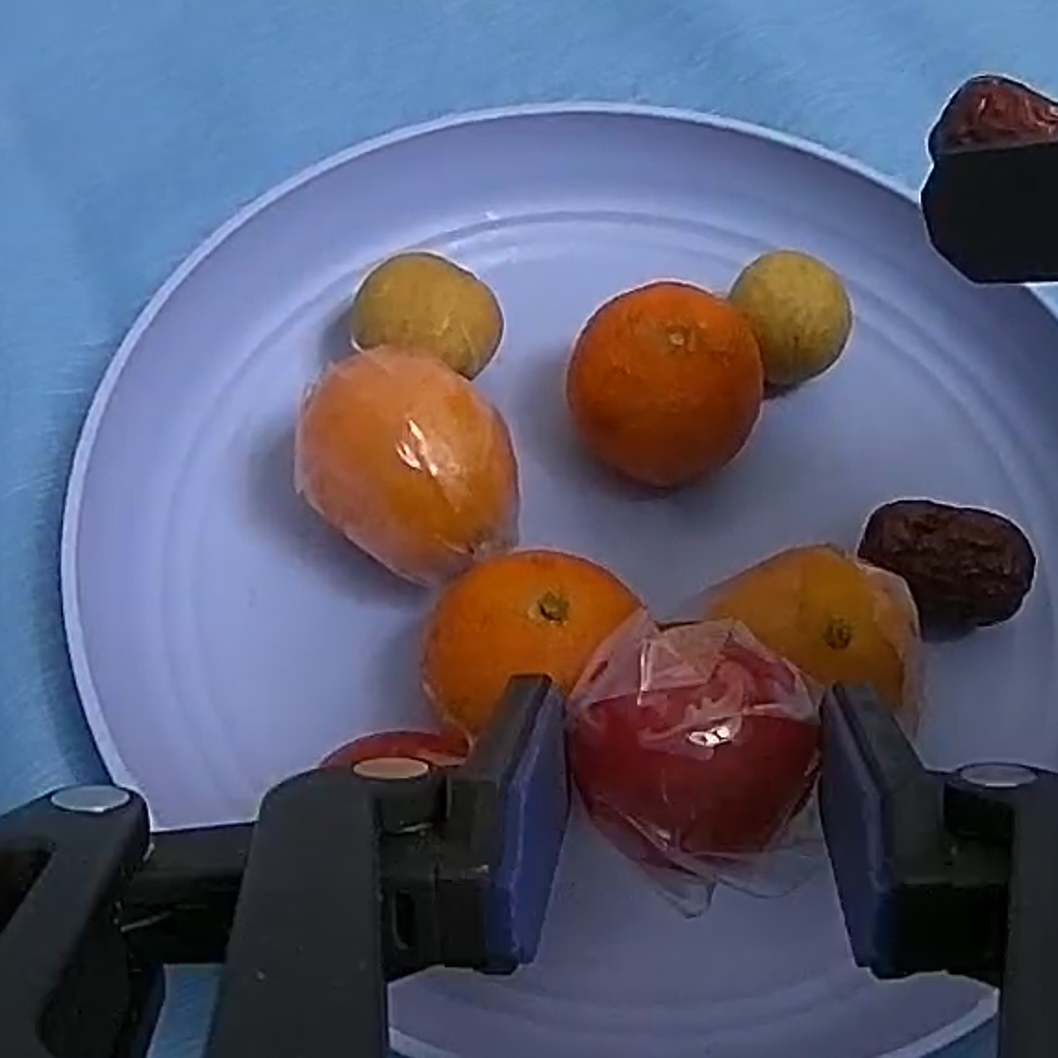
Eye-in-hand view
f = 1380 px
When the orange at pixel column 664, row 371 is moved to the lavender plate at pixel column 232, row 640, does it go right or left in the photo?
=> left
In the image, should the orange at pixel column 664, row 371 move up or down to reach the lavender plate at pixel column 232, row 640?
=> down
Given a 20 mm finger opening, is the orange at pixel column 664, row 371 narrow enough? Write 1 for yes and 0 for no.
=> 0
